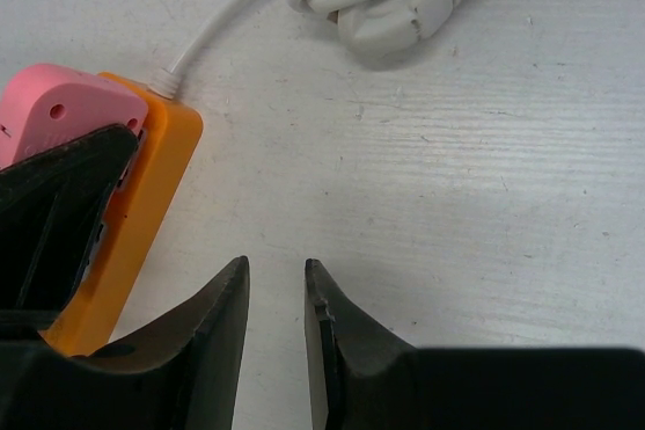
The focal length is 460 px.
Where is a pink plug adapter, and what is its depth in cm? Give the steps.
Location: (53, 103)
Opposite edges: (39, 64), (62, 143)
Apparent size = sqrt((62 - 39)**2 + (143 - 64)**2) = 82 px
Actual size ~ 2.8 cm
Depth = focal length * actual size / apparent size = 460 * 2.8 / 82 = 15.7 cm
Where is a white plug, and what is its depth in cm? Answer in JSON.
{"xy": [380, 27], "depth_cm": 17.5}
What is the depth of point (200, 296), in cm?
11.1
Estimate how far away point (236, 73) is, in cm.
22.5
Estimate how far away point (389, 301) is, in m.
0.207
